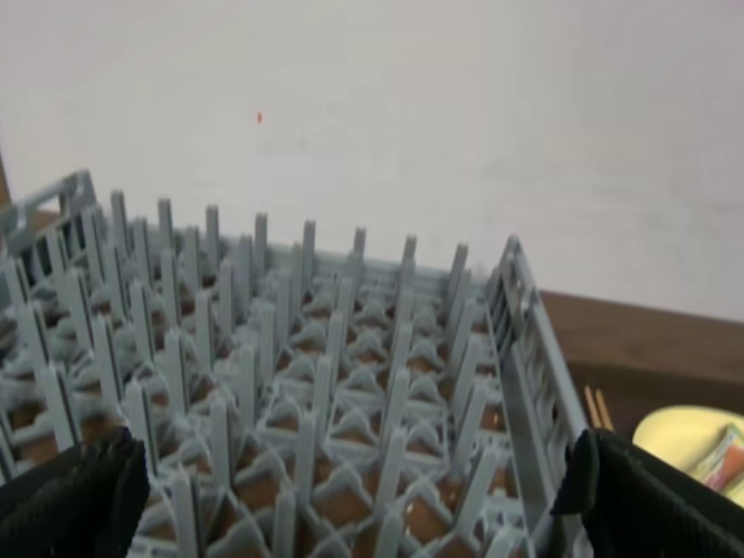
is the gripper right of the yellow plate at (679, 431)
No
Which direction and how far sideways to align the fingertips with the grey dish rack at (39, 343) in centimetres? Round it.
24 cm left
Robot, how far forward along the tool axis is the grey dish rack at (39, 343) from your fingertips in centimetres? Round it.
25 cm
